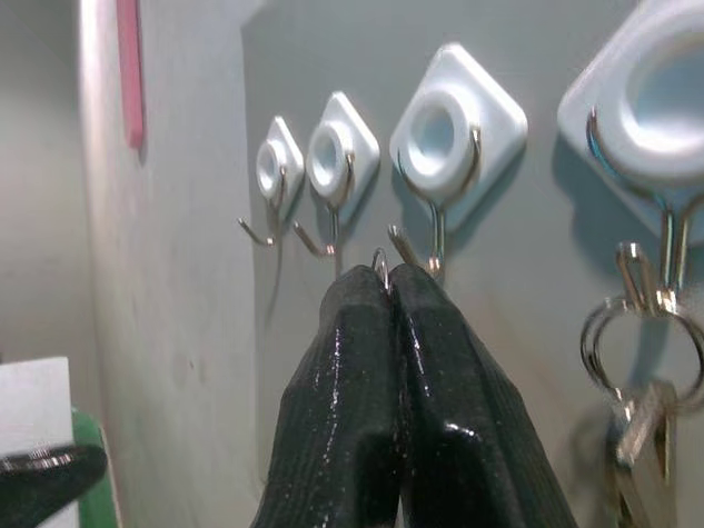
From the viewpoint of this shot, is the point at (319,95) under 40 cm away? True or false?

true

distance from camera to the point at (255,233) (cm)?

approx. 26.9 cm

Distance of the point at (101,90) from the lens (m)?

approx. 0.823 m

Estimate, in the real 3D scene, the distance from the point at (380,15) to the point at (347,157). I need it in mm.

approx. 49 mm

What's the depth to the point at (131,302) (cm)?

approx. 81.9 cm

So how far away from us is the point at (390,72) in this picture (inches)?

approx. 5.9 in

